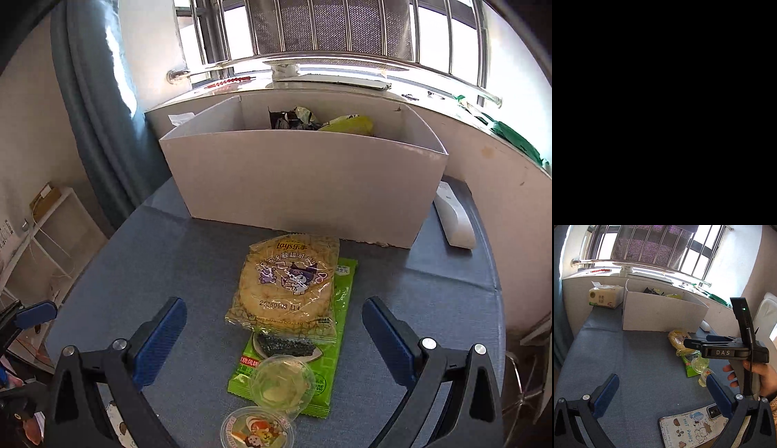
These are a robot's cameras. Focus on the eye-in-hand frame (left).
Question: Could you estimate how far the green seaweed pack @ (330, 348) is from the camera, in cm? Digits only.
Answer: 13.7

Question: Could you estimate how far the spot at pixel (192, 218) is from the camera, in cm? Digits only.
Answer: 28.0

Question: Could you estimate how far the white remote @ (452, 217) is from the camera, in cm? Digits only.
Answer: 19.9

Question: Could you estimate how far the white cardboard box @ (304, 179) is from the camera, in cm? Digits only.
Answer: 18.3

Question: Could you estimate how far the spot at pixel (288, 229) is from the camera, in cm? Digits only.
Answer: 23.9

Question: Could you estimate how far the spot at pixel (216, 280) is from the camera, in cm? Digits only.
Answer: 20.9

